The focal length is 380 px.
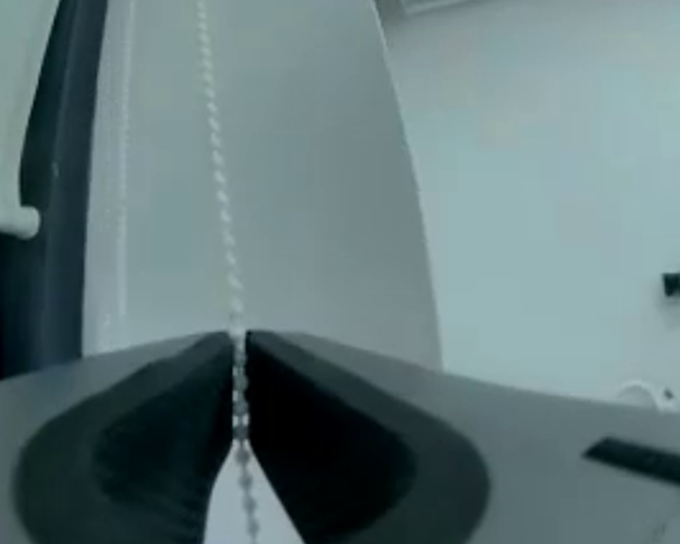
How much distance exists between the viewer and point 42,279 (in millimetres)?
210

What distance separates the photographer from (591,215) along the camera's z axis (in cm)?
154.9

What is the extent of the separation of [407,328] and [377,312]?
0.054 ft

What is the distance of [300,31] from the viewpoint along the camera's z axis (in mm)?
210

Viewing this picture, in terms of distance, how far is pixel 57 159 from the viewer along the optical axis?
0.212m

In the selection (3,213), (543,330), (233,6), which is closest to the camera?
(3,213)

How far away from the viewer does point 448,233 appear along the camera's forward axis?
159.3 centimetres

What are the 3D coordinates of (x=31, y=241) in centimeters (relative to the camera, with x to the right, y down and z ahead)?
(-20.5, -0.8, 21.1)

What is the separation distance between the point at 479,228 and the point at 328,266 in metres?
1.501

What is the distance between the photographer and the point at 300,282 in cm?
21.2

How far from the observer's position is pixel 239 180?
0.732ft

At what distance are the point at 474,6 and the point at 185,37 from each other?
6.446 feet

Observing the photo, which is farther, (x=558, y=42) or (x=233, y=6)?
(x=558, y=42)

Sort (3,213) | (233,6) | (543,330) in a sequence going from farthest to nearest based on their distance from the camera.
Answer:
1. (543,330)
2. (233,6)
3. (3,213)

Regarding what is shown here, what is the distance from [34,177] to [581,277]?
178.9cm

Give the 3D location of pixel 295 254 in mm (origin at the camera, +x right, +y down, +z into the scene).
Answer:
(-24, -9, 213)

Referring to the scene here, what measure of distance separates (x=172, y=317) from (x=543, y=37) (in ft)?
6.808

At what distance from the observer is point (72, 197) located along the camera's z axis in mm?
227

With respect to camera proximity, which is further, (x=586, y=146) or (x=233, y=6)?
(x=586, y=146)

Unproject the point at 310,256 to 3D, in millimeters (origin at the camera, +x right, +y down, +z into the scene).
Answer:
(-15, -8, 211)

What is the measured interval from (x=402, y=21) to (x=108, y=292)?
6.354 feet

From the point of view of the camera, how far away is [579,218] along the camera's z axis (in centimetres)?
155.5

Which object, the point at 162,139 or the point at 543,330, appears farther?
the point at 543,330
